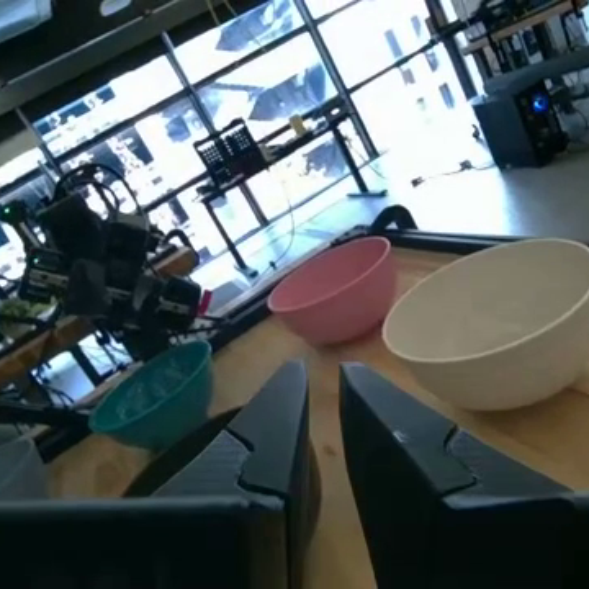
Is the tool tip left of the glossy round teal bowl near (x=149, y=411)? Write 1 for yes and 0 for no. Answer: 0
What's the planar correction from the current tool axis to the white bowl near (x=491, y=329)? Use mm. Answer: 160 to the right, then 126 down
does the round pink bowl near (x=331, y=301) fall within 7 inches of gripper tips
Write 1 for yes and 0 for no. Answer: 0
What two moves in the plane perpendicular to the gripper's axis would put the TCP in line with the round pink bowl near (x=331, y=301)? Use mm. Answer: 36 to the right, then 139 down
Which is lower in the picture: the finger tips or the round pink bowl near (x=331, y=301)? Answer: the finger tips
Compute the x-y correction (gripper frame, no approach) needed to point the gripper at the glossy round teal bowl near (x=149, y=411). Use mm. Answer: 142 to the left, then 236 down
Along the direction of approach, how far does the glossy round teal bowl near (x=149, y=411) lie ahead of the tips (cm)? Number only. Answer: 35.2
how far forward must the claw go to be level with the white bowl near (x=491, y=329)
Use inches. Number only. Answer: 12.0
